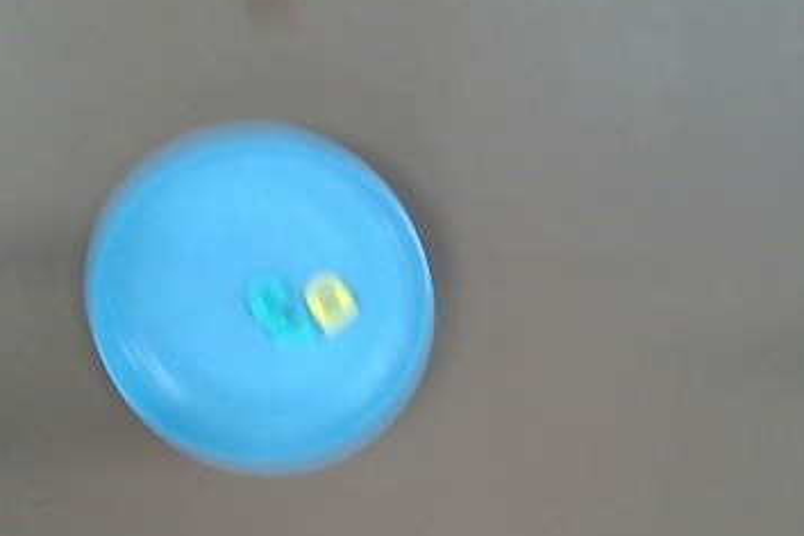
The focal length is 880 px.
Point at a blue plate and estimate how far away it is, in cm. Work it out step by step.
Pixel: (262, 307)
Endpoints: (260, 123), (260, 471)
Size in the image = 471 - 123 = 348 px
Actual size ≈ 20.4 cm
Distance = focal length · actual size / size in the image = 880 · 20.4 / 348 = 51.6 cm
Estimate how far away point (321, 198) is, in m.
0.50
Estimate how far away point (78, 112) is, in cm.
49.4
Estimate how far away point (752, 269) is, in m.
0.52
